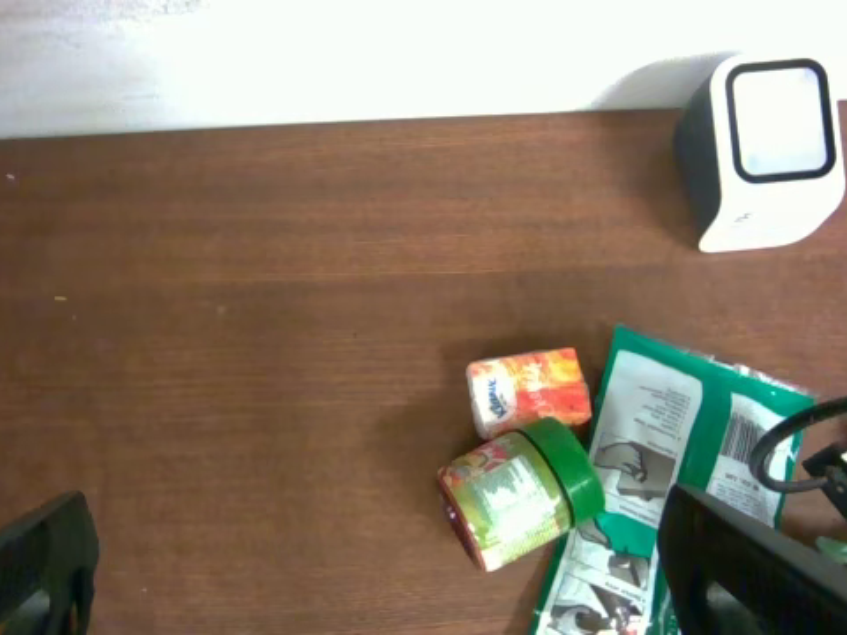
Suppose the green-and-white plastic packet at <687, 408> and a cup placed at the exact middle of the image trade positions. Which way does the green-and-white plastic packet at <687, 408> travel, left or right?
Left.
Going sideways from the right border of the picture to the green-lidded jar, would the path cross the white barcode scanner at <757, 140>'s horizontal position?
Yes.
If your gaze crosses the photo side to side and lands on the green-lidded jar earlier than the white barcode scanner, which edge is it heading toward, left or right?
Right.
